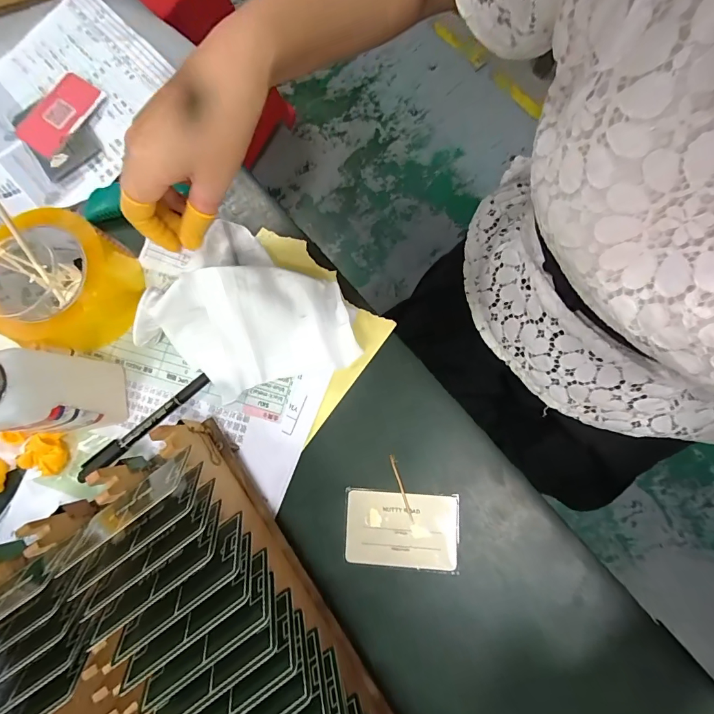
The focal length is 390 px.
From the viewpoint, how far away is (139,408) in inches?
13.63

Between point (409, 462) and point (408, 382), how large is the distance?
0.07 m

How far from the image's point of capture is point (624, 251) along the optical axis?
0.786 ft

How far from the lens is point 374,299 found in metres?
1.16

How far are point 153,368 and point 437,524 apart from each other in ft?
0.90

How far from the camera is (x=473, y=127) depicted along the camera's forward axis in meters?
1.15

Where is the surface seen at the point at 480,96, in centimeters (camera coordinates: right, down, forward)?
(36.7, -77.3, 116.8)

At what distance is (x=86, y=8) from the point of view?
414 mm

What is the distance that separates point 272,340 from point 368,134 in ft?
3.61

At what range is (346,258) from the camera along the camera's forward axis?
1.15 metres

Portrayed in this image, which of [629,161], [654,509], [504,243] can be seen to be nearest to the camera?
[629,161]

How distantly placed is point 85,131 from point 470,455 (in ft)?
1.56

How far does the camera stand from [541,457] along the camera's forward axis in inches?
19.12

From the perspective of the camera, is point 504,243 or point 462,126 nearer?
point 504,243

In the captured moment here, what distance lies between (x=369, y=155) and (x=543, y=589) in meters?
1.19

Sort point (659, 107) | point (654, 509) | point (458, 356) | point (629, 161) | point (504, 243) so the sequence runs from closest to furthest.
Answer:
point (659, 107) < point (629, 161) < point (504, 243) < point (458, 356) < point (654, 509)

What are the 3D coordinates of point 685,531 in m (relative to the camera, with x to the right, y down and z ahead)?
(0.789, 0.420, 0.944)

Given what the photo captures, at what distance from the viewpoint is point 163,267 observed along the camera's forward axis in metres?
0.37

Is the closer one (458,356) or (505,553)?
(505,553)

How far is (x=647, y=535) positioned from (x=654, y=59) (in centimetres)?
111.3

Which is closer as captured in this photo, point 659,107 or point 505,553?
point 659,107

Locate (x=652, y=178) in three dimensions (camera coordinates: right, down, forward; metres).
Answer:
(0.155, -0.094, 0.207)

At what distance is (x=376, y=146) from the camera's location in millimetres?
1188
